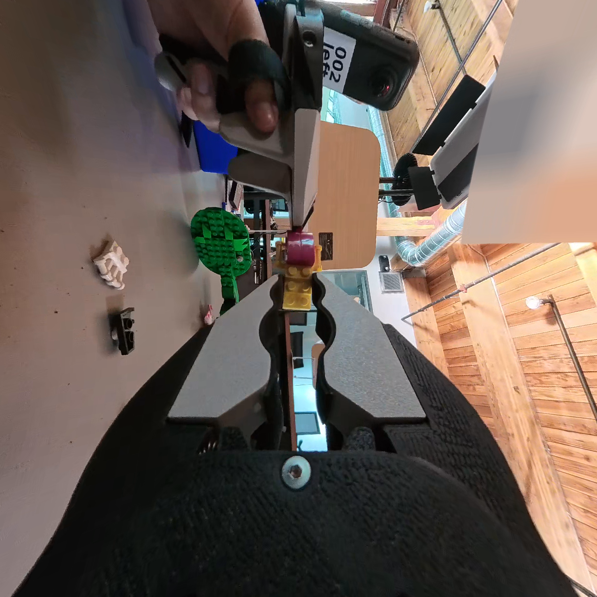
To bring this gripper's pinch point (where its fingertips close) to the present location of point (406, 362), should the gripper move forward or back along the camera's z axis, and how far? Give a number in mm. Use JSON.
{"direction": "back", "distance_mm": 74}

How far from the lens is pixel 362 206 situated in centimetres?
65.5

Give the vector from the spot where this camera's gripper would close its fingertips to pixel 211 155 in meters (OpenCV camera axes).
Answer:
(-0.109, -0.166, 0.162)

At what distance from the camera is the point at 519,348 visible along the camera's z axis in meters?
2.768

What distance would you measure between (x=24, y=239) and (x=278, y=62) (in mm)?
151

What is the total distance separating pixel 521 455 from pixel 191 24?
145.30 inches

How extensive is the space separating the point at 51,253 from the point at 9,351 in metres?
0.041

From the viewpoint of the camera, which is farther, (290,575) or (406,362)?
(406,362)

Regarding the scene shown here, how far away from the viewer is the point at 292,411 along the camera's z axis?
161.9 cm

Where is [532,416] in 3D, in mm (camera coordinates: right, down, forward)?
(2430, 1221, 2598)

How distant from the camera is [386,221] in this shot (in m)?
3.203

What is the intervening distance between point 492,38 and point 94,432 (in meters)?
4.295

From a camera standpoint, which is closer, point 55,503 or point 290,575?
point 290,575

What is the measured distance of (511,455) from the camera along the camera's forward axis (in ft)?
8.265

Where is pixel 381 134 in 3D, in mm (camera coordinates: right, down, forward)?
(1415, -2806, 4277)

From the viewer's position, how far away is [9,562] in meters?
0.083

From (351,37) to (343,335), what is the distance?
22.7cm

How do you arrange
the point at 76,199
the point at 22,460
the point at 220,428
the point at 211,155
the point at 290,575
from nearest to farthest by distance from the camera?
the point at 290,575 → the point at 220,428 → the point at 22,460 → the point at 76,199 → the point at 211,155

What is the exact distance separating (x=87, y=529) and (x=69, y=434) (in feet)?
0.295

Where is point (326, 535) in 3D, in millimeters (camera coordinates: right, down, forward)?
(5, 40, 42)

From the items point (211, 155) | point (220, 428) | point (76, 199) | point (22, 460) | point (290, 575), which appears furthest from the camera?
point (211, 155)

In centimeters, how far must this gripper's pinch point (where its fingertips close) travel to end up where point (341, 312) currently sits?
5.7

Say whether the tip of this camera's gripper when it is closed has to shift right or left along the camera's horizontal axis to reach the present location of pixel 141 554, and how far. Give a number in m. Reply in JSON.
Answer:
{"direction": "left", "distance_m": 0.025}

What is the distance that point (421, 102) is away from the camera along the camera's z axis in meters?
3.896

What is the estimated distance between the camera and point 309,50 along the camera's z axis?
0.139 meters

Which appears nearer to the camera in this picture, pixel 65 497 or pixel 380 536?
pixel 380 536

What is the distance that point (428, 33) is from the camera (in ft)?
13.220
